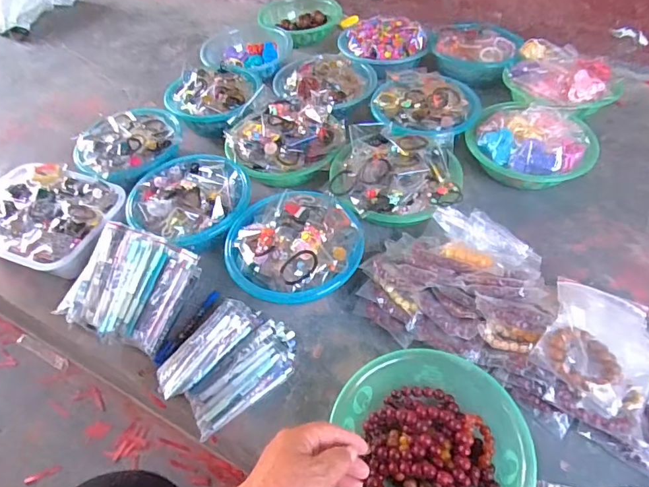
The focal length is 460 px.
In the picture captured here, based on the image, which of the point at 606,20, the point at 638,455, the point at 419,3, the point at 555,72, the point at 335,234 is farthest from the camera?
the point at 419,3

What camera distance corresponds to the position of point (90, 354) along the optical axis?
0.763 meters

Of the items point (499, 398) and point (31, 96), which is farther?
point (31, 96)

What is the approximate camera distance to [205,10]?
153.3 centimetres

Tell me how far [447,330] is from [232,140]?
55.2 centimetres

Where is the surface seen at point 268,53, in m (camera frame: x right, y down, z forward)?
(-0.146, -0.497, 1.210)

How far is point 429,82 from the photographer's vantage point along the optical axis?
3.345 ft

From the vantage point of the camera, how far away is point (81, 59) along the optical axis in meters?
1.327

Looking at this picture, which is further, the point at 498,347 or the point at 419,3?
the point at 419,3

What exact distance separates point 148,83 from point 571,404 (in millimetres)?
1208

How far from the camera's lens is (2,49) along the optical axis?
4.619 feet

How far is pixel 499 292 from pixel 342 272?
9.10 inches

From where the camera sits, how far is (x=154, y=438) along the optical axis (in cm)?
83.4

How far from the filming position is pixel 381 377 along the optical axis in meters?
0.641

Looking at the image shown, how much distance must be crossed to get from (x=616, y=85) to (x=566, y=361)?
70.4 cm

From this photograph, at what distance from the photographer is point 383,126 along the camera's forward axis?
0.928 meters

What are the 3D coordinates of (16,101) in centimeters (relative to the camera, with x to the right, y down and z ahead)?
(-80.9, -37.1, 120.7)

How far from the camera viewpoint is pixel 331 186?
0.841 meters

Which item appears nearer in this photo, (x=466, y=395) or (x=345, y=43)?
(x=466, y=395)

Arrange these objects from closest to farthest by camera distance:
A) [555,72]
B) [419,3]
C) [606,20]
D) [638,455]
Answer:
[638,455] → [555,72] → [606,20] → [419,3]

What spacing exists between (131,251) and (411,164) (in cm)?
49.5

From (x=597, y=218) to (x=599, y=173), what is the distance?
13.0cm

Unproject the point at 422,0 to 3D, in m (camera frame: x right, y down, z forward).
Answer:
(0.273, -0.677, 1.286)
